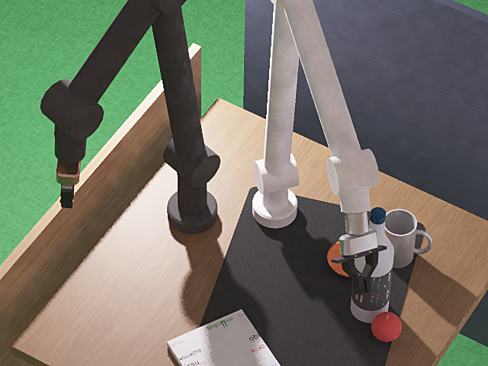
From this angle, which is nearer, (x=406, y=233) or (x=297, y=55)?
(x=297, y=55)

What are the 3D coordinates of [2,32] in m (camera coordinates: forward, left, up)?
(5.659, 0.635, 0.396)

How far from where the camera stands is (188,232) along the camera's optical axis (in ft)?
14.600

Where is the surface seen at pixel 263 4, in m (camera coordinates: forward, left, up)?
(4.618, -0.042, 0.383)

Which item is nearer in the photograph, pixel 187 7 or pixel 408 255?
pixel 408 255

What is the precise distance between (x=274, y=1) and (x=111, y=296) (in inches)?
30.53

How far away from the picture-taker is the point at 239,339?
4266 mm

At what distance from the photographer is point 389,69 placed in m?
4.539

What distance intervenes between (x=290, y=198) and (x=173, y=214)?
0.812 feet

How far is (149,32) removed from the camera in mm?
5666

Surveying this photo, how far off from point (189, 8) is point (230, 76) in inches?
10.71

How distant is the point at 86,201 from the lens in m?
4.438

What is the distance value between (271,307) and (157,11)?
74.7cm

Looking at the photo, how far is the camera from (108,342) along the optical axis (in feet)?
14.032

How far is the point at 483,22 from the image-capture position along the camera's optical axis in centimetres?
428.6

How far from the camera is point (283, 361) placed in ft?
13.941

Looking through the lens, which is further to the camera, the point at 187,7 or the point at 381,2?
the point at 187,7

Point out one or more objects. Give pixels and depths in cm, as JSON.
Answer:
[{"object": "bottle", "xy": [380, 277], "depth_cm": 420.4}]
